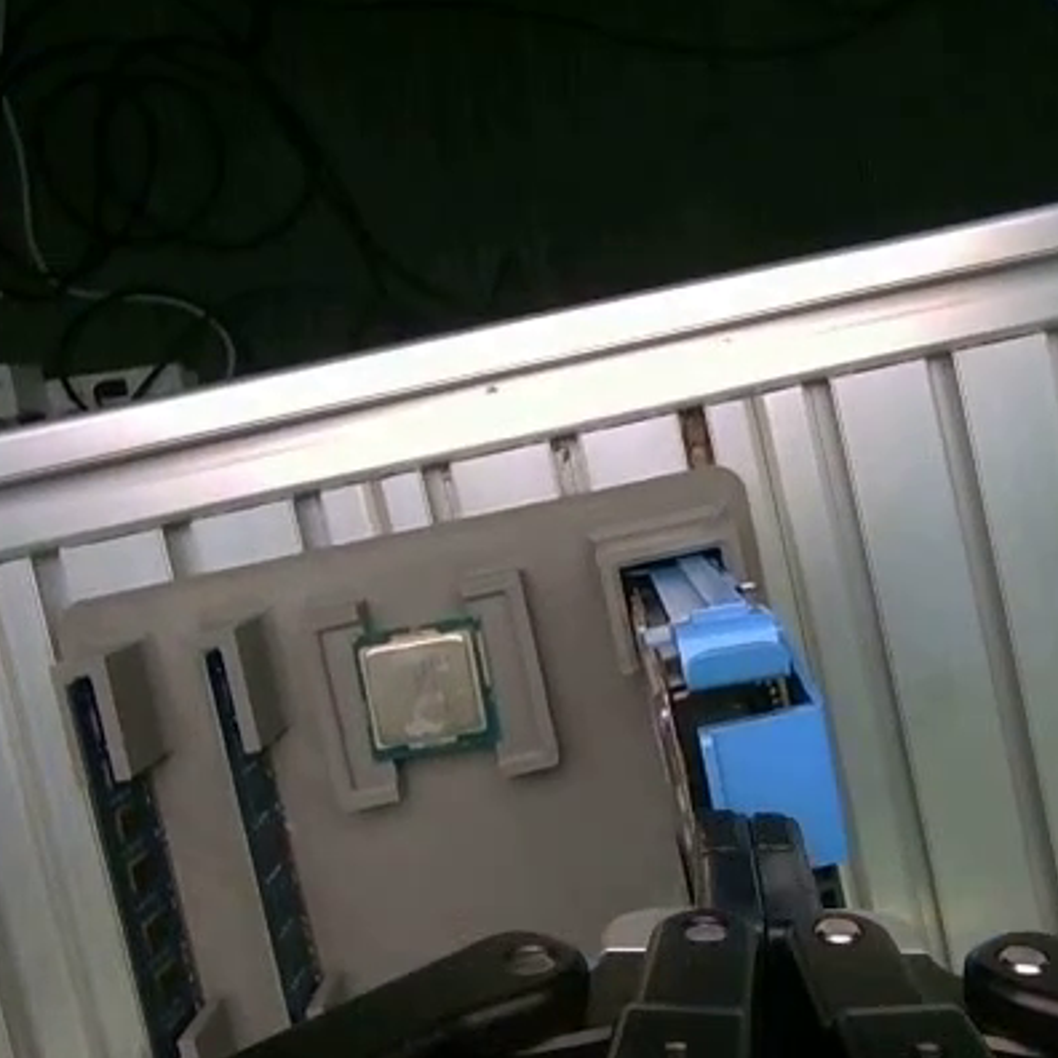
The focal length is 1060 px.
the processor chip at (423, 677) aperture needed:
3.4 centimetres
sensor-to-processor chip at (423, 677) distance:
30.1 centimetres
